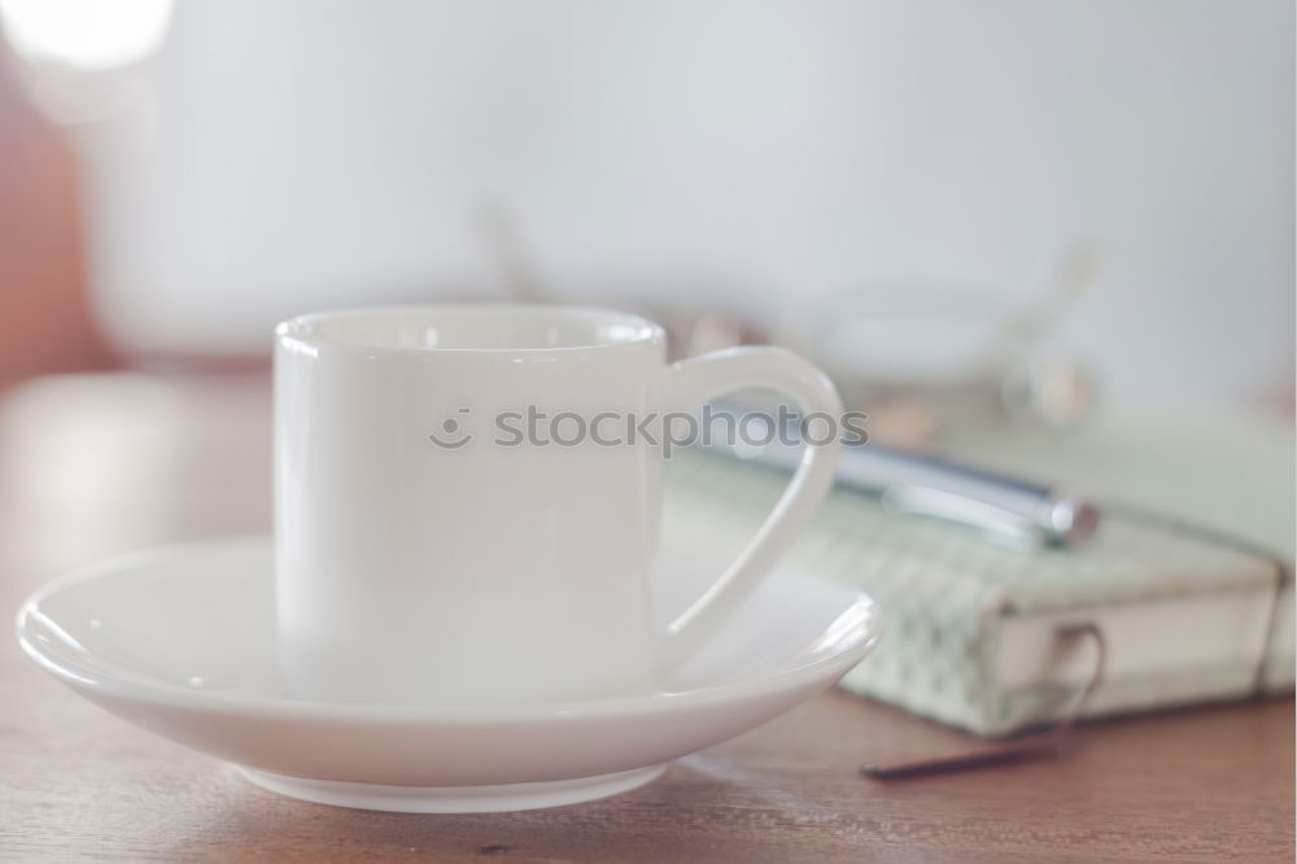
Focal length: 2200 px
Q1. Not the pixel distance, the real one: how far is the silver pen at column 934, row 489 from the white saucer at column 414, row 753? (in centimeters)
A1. 14.5 cm.

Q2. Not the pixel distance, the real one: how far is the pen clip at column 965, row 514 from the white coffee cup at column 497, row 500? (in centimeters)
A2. 11.0 cm.

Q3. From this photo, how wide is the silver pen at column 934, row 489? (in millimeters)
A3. 11 mm.

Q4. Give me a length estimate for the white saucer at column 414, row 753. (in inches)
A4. 4.8 in.

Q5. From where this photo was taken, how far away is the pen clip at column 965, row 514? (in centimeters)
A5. 40.6 cm.

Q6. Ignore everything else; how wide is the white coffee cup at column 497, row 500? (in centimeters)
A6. 6.1 cm.

